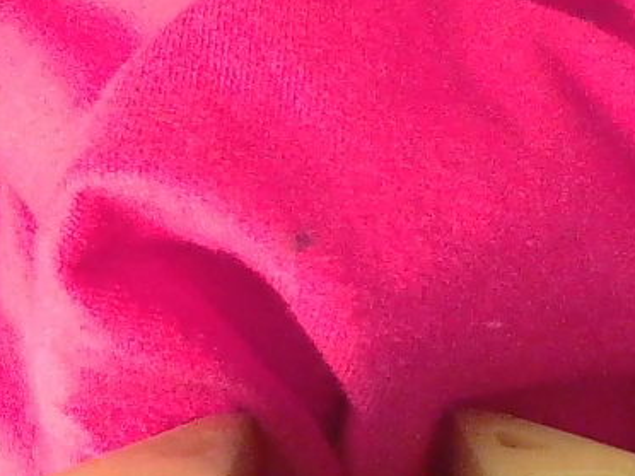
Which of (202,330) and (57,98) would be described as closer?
(202,330)

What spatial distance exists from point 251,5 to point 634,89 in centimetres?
5.4

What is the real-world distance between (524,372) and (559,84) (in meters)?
0.040

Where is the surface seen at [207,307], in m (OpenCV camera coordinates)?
(-0.014, 0.009, 0.087)

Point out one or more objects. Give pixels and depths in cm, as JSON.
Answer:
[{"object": "shirt", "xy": [391, 203], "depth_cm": 8.2}]

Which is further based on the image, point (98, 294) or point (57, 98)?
point (57, 98)

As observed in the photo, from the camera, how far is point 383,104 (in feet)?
0.277

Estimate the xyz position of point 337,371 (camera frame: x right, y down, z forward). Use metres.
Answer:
(0.002, 0.015, 0.080)

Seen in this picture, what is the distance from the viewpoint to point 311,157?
8.2 centimetres

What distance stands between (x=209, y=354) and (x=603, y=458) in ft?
0.154

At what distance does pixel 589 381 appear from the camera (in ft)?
0.304

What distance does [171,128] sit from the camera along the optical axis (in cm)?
8.1

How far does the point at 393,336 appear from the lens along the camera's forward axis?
3.12 inches

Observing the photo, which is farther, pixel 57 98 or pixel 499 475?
pixel 57 98

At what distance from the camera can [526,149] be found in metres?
0.087

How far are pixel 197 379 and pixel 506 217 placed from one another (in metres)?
0.043

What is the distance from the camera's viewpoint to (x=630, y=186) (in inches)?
3.51

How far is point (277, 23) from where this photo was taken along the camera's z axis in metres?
0.084
